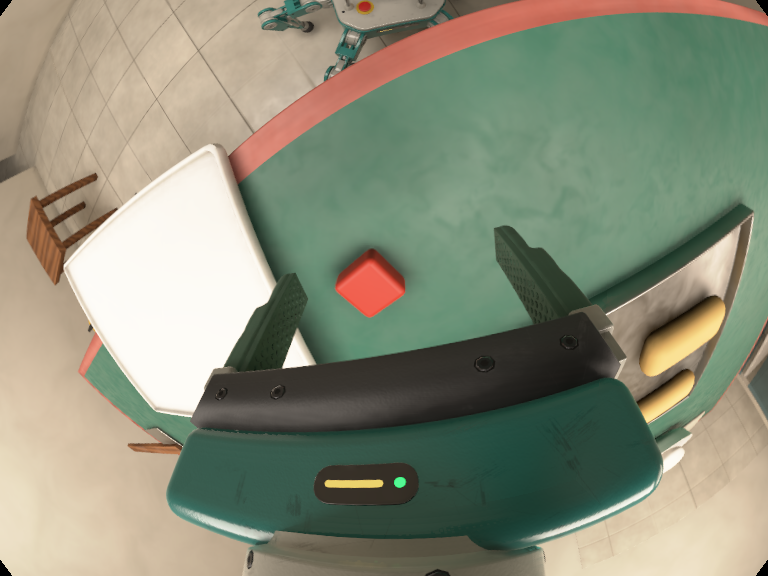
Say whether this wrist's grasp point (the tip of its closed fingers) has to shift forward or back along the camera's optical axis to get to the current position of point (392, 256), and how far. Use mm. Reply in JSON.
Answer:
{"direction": "forward", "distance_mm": 115}

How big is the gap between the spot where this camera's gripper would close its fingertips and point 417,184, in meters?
0.109

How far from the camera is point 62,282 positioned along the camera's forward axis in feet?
3.268

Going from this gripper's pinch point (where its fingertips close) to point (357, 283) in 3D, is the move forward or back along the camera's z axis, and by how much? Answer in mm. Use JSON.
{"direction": "forward", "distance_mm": 99}

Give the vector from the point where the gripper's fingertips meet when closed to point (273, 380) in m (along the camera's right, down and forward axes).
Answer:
(-0.035, 0.037, -0.083)

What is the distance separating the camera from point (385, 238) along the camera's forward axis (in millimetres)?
257

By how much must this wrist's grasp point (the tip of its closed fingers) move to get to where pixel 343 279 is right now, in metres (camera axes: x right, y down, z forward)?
(-0.042, 0.005, 0.101)

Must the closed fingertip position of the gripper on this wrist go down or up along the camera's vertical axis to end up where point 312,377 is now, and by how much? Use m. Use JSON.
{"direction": "down", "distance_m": 0.035}

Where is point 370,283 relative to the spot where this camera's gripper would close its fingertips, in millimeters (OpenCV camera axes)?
(-18, 8, 99)

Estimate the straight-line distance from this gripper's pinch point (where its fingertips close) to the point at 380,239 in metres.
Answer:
0.111

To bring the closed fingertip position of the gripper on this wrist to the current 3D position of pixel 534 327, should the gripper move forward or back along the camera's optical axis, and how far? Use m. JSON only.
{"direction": "back", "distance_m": 0.091}

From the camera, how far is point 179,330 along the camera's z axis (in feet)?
1.025

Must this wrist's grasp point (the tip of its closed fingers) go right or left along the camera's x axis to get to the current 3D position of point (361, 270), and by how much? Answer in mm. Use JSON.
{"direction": "left", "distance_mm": 25}

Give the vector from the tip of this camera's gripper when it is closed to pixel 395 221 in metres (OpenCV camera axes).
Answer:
(0.004, -0.047, 0.095)

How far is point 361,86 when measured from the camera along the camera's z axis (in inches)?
7.17

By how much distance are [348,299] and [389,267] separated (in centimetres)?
4.8

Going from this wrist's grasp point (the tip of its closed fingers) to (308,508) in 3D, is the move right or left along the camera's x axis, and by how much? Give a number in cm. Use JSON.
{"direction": "left", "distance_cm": 1.9}

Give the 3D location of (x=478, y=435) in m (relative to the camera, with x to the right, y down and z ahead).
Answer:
(0.017, 0.026, 0.043)

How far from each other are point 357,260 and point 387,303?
49 millimetres

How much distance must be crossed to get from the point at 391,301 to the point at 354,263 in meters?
0.049
